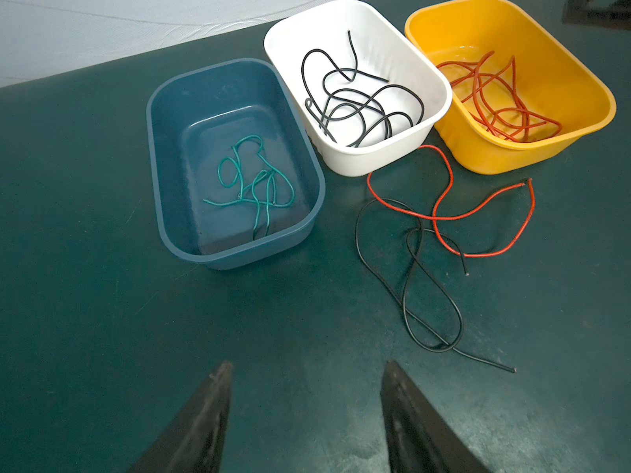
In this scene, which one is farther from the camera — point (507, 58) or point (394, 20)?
point (394, 20)

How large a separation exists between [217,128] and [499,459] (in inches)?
17.74

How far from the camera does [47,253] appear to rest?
11.86 inches

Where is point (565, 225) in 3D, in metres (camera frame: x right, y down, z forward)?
(0.281, -0.012, 0.311)

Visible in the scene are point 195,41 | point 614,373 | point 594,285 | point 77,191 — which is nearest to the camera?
point 614,373

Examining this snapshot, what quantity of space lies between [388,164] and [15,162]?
525 millimetres

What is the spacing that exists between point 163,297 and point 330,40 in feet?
1.361

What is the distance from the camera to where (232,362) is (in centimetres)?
25.7

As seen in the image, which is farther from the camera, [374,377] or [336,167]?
[336,167]

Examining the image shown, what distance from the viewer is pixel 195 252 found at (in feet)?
0.933

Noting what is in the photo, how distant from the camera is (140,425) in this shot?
238 millimetres

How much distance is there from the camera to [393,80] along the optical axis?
37.5cm

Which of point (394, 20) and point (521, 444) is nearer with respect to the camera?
point (521, 444)

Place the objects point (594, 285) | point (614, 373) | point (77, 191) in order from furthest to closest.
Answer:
point (77, 191), point (594, 285), point (614, 373)

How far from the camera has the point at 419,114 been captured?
0.344 meters

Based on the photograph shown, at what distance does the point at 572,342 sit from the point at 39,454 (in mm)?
498

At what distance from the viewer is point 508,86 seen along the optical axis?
1.274ft

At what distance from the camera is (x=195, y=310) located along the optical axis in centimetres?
27.6

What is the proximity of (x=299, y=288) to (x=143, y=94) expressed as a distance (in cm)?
39.0

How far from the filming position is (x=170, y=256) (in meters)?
0.299

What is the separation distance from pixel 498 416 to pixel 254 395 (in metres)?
0.216

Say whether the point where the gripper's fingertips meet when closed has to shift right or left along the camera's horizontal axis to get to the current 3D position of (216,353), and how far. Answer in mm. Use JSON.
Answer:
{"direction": "left", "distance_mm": 93}

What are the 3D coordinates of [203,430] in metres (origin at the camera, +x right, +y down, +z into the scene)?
(-0.029, 0.047, 0.069)

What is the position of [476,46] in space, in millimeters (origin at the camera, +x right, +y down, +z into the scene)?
(251, -277, 416)

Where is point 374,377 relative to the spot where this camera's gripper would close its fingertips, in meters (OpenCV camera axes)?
(0.060, 0.075, 0.158)

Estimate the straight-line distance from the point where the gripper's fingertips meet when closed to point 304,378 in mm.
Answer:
175

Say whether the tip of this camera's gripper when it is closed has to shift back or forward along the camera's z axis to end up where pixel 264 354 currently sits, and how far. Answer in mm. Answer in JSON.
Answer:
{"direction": "forward", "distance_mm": 165}
